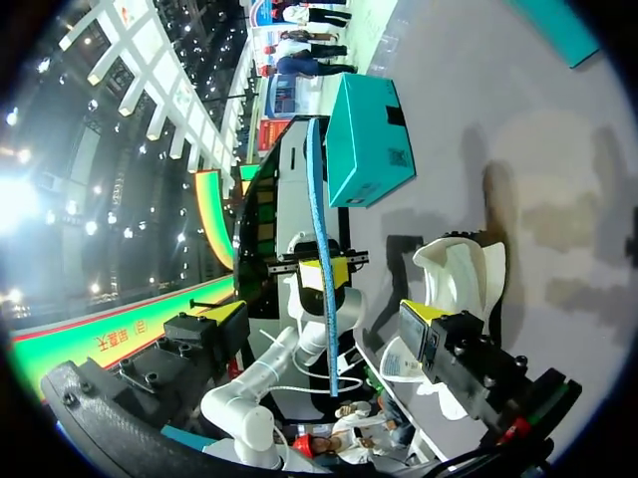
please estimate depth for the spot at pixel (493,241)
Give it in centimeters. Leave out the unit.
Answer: 22
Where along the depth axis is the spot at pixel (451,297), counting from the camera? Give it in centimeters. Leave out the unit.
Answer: 20
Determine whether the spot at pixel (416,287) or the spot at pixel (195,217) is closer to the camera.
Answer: spot at pixel (416,287)
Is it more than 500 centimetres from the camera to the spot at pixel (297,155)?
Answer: no
